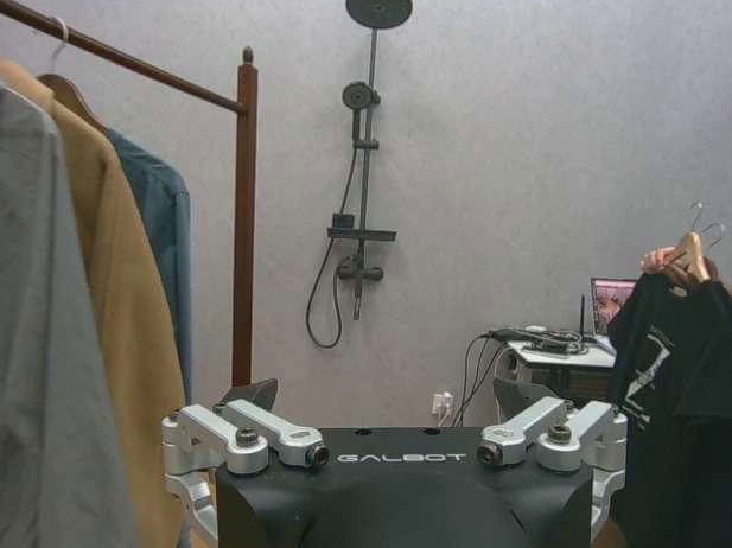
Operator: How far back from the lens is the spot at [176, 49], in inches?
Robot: Approximately 75.2 inches
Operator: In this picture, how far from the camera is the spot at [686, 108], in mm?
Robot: Approximately 1890 millimetres
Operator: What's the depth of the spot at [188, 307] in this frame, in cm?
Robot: Approximately 68.2 centimetres
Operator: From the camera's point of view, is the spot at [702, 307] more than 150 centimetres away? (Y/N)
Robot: N
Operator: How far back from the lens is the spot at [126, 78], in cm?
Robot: Approximately 191.6 centimetres
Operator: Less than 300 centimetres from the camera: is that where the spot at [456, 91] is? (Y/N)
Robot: Y
